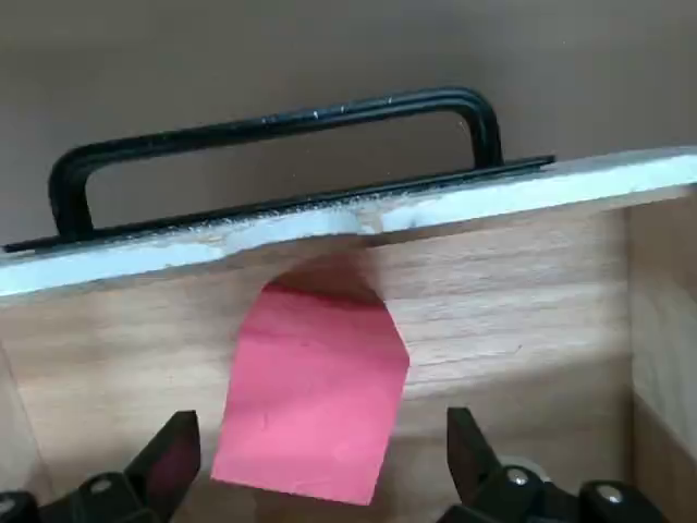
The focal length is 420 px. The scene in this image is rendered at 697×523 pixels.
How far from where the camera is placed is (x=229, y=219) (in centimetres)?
14.5

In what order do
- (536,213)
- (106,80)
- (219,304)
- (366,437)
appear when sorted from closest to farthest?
(536,213) < (366,437) < (219,304) < (106,80)

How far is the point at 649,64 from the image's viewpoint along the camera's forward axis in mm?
296

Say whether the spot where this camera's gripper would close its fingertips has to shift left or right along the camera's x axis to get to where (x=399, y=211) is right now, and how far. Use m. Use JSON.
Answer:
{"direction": "right", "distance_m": 0.023}

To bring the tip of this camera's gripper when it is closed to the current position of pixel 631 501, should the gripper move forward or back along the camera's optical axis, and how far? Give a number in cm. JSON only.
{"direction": "back", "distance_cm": 6.9}

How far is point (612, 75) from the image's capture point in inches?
11.66

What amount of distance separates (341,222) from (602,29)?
28.2 centimetres

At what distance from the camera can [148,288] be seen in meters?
0.203

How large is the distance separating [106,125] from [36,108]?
4.5 centimetres

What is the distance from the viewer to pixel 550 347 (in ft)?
0.692

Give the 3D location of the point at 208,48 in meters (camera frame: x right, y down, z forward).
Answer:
(-0.094, -0.143, 0.278)

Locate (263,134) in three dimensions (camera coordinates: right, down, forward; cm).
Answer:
(-3.1, -4.6, 15.1)

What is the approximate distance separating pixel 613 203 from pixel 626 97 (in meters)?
0.235

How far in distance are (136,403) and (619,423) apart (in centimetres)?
25.3

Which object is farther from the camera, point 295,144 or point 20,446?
point 295,144

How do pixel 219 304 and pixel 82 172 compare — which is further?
pixel 219 304

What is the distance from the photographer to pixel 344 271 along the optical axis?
0.197 m

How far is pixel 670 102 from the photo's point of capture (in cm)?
30.3

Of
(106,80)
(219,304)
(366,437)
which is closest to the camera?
(366,437)

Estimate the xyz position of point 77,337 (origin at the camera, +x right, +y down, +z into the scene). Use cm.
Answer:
(-13.5, 3.7, 20.7)

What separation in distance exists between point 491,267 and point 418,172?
4.97 inches

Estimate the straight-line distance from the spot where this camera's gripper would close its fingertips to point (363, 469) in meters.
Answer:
0.024

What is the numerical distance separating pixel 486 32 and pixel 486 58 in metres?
0.017

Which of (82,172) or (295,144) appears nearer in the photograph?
(82,172)

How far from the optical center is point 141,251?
4.89 inches

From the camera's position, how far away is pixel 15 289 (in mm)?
124

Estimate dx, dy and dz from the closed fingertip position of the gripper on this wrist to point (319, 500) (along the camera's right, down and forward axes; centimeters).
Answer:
(-0.8, 7.6, 7.4)
